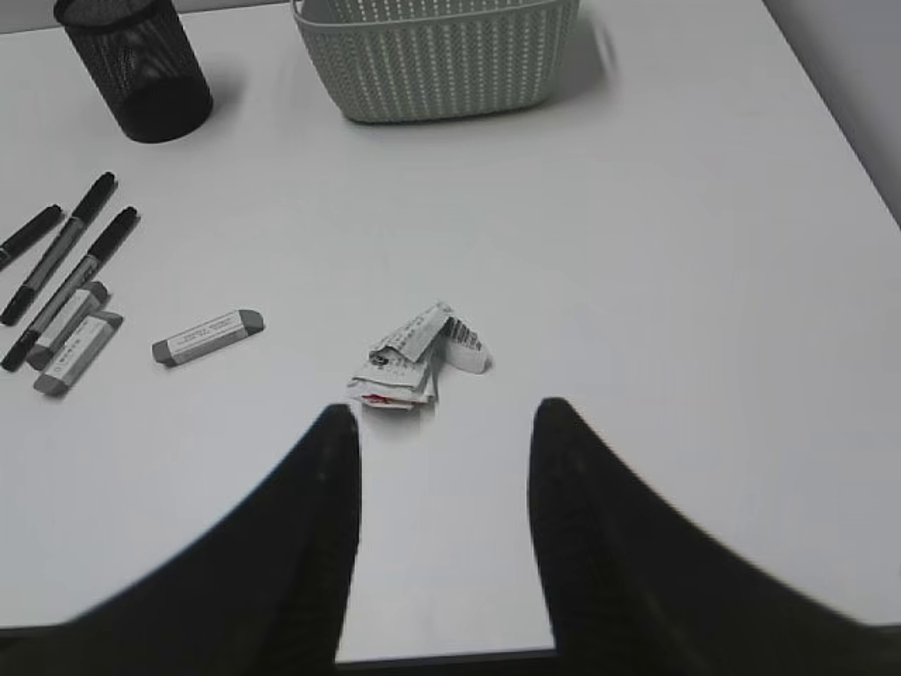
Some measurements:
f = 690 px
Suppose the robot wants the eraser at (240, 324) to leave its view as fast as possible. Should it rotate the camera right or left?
Right

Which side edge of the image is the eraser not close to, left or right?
Right

